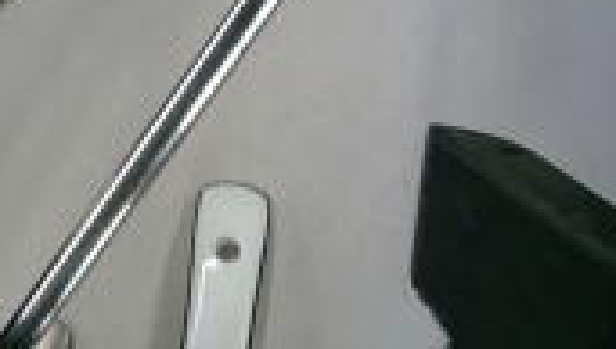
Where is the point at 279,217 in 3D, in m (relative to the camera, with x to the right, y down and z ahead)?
(-0.008, 0.010, 0.194)

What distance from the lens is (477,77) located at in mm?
217

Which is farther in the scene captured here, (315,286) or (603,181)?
(603,181)

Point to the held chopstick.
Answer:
(228, 52)

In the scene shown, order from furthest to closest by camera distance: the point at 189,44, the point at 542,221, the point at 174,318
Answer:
the point at 189,44, the point at 174,318, the point at 542,221

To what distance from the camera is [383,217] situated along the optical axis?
199 mm

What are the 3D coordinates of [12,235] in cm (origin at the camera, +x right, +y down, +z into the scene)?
(-7.1, 1.5, 18.1)

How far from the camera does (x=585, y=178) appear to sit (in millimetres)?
211

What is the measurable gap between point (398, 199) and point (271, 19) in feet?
0.192

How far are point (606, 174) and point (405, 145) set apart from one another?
1.91 inches

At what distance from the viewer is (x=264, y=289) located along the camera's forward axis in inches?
7.38

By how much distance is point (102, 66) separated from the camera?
201 mm

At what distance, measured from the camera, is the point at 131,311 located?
180 mm

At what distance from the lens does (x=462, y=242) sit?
0.316ft

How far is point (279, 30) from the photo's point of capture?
0.214 meters

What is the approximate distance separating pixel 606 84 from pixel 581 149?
0.069ft

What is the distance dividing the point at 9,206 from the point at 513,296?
13.3 cm

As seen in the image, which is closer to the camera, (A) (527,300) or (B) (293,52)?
(A) (527,300)
